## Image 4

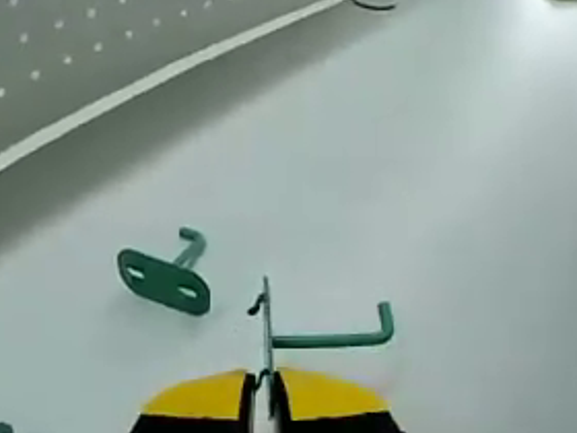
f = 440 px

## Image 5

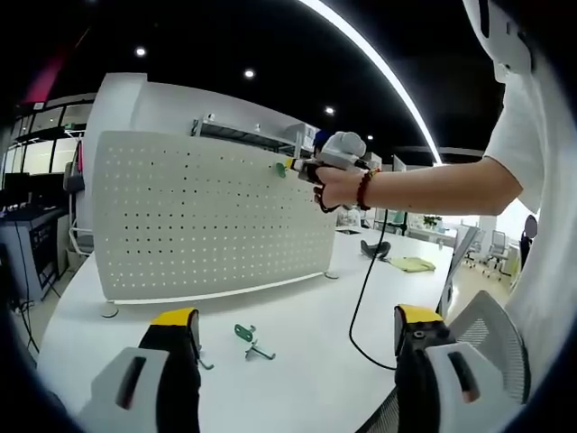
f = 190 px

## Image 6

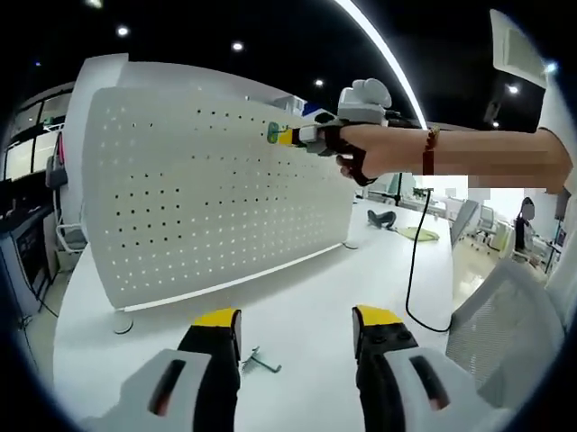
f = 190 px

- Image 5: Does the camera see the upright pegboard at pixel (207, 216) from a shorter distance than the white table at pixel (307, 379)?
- no
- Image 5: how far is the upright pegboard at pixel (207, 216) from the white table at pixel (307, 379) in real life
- 372 mm
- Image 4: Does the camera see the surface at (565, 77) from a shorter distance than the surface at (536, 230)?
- no
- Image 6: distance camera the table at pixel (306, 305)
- 343 mm
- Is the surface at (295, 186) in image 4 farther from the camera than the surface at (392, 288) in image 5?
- no
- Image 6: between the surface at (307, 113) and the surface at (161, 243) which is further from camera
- the surface at (307, 113)
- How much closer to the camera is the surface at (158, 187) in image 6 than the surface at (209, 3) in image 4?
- 87 mm
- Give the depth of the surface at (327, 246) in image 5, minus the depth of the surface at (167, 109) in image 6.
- 464 mm
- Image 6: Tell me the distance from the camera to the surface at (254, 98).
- 2731 mm
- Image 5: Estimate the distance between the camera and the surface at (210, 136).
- 2383 mm
